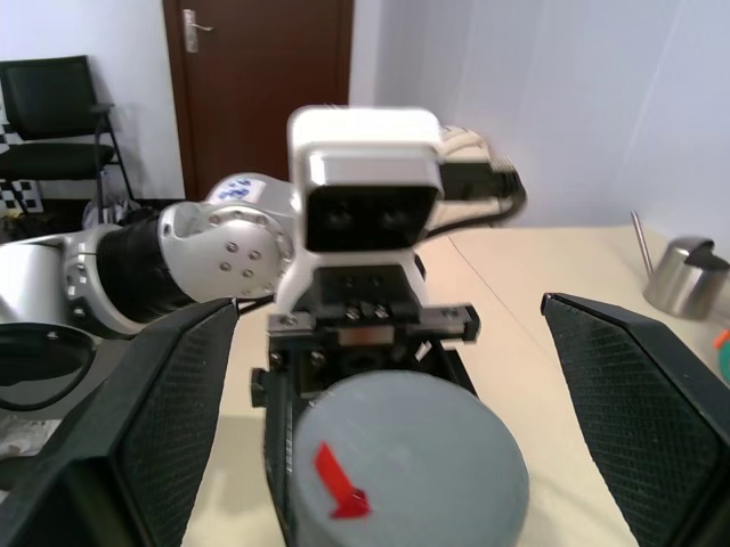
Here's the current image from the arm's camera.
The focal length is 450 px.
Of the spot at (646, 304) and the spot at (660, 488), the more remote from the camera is the spot at (646, 304).
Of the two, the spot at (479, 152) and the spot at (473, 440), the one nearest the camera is the spot at (473, 440).
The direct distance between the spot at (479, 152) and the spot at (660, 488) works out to 1.267 m.
